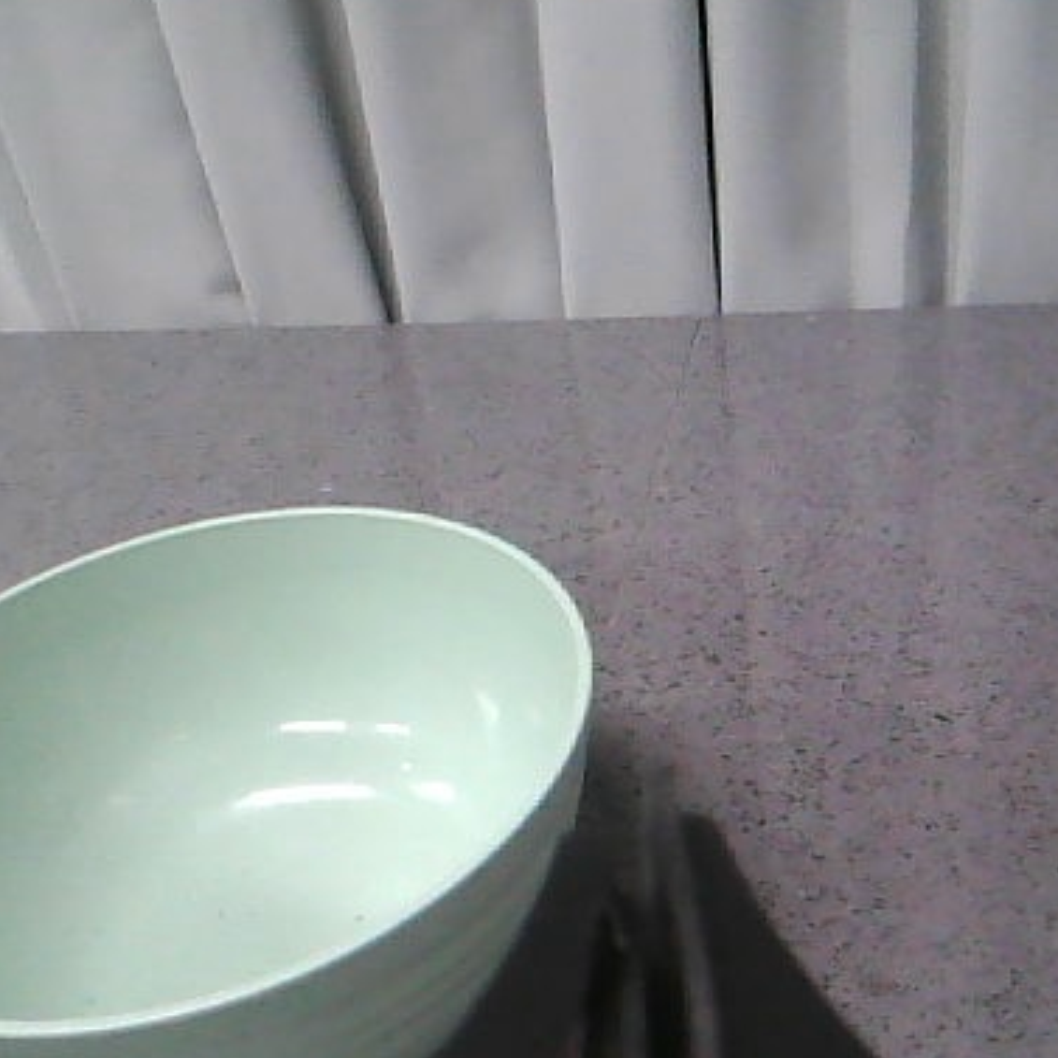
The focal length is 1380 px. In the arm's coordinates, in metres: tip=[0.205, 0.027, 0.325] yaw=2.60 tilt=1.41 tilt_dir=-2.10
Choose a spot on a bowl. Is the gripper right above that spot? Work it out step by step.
Bowl: at (175, 812)
Where the gripper would land: below the picture
Gap right in the picture ≈ -0.164 m
Gap up in the picture ≈ 0.248 m
Picture right, in the arm's axes = (cos(yaw), sin(yaw)) = (cos(2.60), sin(2.60)) = (-0.857, 0.516)
Picture up, in the arm's axes = (-sin(yaw), cos(yaw)) = (-0.516, -0.857)
Move = gap right × picture right + gap up × picture up = -0.164 × (-0.857, 0.516) + 0.248 × (-0.516, -0.857) = (0.013, -0.297) m
New position = tip + move = (0.205, 0.027) + (0.013, -0.297) = (0.218, -0.270) m
Length of the move = √(0.013² + (-0.297)²) = 0.297 m
Lined up (within 0.02 m)? 0.297 ≥ 0.02, so no
